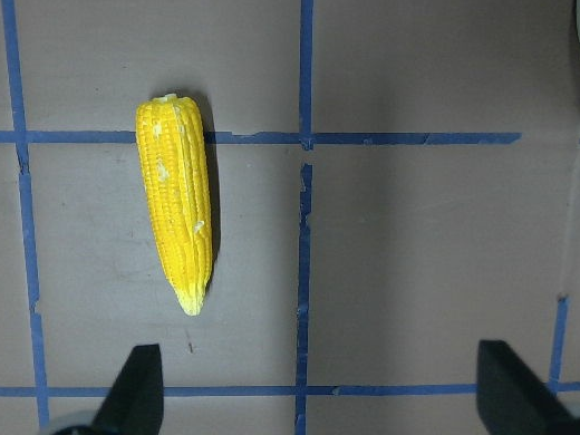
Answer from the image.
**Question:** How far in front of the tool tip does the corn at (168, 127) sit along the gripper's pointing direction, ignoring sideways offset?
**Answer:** Moving straight along its axis, the tool tip reaches the level of the corn at (168, 127) after 0.231m.

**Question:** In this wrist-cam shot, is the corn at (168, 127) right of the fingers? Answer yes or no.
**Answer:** no

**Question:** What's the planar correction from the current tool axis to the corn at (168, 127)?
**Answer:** The alignment correction needed for the corn at (168, 127) in the gripper's own frame is 0.093m to the left and 0.063m up.

